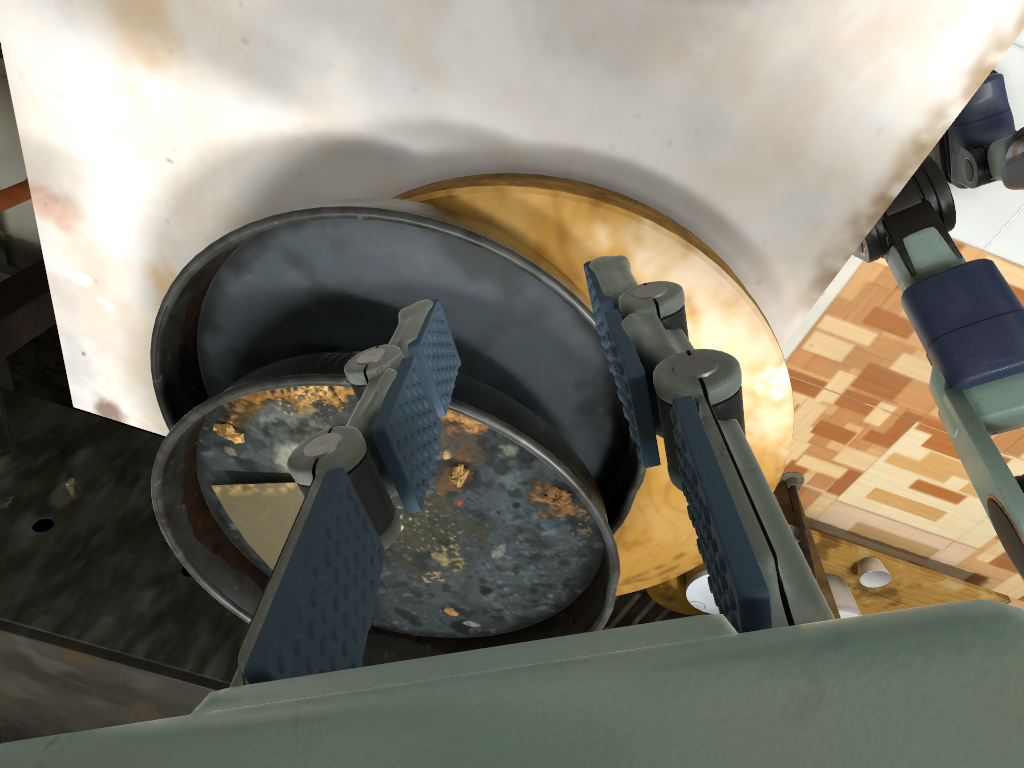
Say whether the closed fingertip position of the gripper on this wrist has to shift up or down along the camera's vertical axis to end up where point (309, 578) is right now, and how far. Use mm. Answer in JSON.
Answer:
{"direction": "down", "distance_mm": 42}

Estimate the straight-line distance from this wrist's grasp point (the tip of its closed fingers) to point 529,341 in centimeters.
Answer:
19.6

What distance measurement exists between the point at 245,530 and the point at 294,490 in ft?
0.180

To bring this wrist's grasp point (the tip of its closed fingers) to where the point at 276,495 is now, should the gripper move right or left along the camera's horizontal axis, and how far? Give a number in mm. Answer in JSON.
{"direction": "left", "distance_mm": 166}

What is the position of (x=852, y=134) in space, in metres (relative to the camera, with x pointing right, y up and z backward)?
(0.184, 0.135, -0.316)

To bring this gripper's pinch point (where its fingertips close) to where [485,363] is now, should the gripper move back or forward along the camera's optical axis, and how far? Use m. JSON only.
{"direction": "forward", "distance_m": 0.210}

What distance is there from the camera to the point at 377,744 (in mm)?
44

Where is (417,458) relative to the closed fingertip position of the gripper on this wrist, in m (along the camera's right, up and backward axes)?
(-0.024, -0.029, 0.032)

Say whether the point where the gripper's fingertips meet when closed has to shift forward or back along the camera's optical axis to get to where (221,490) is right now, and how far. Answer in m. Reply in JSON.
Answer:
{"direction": "forward", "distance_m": 0.238}

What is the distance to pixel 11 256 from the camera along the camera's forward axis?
1.460 m

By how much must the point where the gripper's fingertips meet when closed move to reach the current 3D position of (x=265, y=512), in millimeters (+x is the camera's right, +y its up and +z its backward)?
(-177, -103, -244)

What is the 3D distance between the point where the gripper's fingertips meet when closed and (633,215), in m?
0.177

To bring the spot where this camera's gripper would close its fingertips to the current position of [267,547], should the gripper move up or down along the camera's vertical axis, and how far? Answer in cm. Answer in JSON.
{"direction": "down", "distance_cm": 13.1}

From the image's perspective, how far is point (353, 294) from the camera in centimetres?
36.2

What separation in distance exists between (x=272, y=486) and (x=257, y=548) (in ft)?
0.192

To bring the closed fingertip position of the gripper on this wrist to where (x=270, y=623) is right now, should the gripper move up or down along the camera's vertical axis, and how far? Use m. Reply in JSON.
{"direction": "down", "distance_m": 0.046}

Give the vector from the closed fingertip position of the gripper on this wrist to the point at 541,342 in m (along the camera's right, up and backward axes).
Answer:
(0.016, 0.014, -0.195)

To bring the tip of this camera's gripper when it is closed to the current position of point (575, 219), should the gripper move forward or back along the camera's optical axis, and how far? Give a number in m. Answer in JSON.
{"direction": "forward", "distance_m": 0.148}

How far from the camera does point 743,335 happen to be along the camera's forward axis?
1.138 feet

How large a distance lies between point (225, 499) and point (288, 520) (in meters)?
0.046
